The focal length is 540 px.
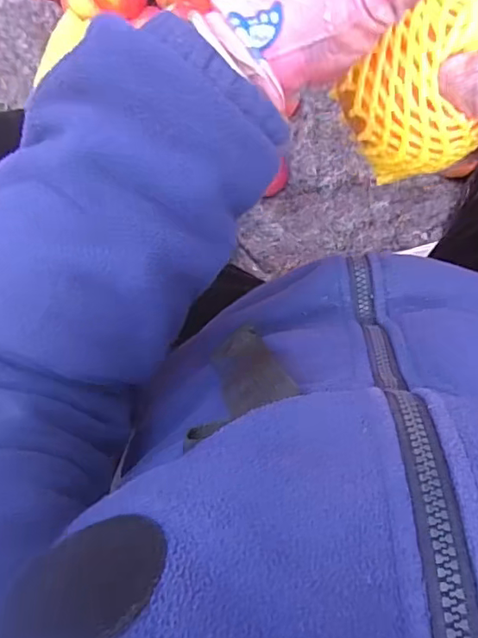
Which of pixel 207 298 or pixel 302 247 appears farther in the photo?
pixel 302 247

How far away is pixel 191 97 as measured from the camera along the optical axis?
21.8 cm

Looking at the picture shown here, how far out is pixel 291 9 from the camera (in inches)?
8.57

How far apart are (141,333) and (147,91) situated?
10.5 centimetres

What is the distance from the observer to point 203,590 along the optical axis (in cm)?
14.6

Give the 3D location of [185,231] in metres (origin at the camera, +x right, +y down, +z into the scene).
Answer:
(-0.022, -0.038, 0.239)

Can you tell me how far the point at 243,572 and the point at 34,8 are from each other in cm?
91.4

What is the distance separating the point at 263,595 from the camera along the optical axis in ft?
0.47

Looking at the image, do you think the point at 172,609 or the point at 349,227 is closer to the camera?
the point at 172,609

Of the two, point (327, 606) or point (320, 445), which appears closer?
point (327, 606)

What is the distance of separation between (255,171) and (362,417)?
127 mm

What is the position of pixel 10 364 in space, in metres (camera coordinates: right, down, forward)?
(-0.095, 0.019, 0.239)

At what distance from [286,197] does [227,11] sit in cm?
62.0

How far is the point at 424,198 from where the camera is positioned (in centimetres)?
78.3

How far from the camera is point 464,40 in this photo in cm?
24.9

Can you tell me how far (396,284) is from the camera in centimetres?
32.4

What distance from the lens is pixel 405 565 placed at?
0.14 meters

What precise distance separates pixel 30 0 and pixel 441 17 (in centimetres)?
77.8

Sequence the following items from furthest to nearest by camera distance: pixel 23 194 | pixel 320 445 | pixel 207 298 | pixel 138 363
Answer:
pixel 207 298
pixel 138 363
pixel 23 194
pixel 320 445

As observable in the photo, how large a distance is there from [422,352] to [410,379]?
3.3cm

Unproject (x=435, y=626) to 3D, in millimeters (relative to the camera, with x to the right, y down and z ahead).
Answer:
(49, 77, 130)

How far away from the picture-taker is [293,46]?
0.22 m

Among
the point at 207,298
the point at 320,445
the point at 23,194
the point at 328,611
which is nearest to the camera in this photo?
the point at 328,611
